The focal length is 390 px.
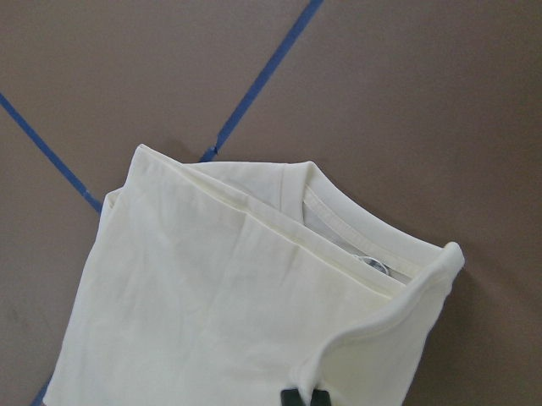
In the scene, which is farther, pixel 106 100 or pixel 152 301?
pixel 106 100

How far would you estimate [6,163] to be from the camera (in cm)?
46.2

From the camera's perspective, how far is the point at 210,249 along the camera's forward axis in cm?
35.0

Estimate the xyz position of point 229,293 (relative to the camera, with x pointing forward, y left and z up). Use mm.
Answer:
(343, 37, -80)

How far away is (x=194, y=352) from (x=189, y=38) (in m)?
0.290

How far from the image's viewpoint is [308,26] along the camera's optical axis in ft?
1.057

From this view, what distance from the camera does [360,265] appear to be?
11.79 inches

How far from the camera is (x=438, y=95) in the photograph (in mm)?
284

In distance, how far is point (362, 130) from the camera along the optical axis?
30.3cm

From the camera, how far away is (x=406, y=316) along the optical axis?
20.1 cm

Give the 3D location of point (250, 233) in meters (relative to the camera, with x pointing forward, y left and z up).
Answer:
(0.336, 0.019, -0.028)

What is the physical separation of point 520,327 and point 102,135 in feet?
1.318

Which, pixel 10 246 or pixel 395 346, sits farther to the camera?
pixel 10 246

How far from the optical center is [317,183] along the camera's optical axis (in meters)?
0.314

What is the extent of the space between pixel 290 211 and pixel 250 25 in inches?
6.56

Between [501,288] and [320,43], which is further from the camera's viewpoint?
[320,43]

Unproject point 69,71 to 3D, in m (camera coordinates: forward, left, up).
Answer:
(0.427, 0.221, 0.142)

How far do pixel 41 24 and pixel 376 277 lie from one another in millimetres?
456

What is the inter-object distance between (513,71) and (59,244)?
447 mm

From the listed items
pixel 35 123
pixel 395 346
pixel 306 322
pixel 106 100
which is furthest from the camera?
pixel 35 123

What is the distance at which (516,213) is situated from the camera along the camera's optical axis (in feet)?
0.860

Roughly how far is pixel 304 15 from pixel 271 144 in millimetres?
109

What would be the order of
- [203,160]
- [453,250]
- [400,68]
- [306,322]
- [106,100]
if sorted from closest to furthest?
[453,250] < [400,68] < [306,322] < [203,160] < [106,100]
